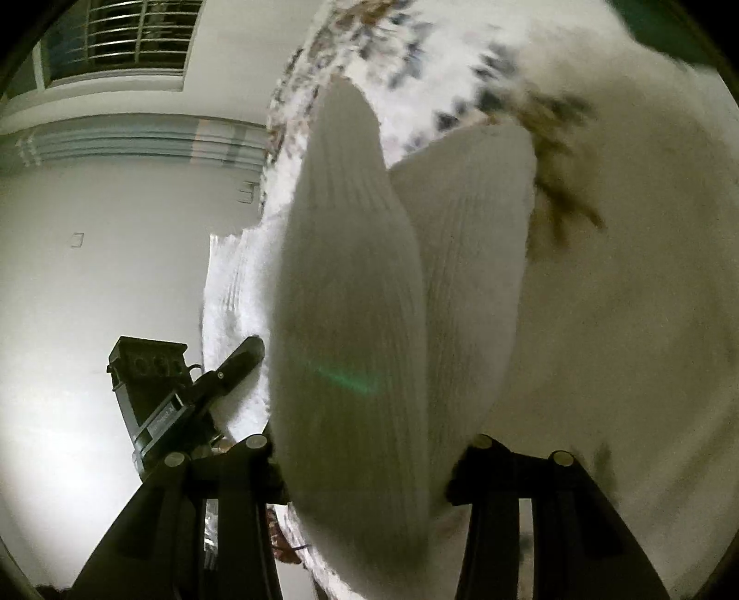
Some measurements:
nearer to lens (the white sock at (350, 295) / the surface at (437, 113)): the white sock at (350, 295)
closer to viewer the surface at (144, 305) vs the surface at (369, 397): the surface at (369, 397)
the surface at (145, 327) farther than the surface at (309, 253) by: 1212 mm
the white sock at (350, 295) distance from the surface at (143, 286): 1799 mm
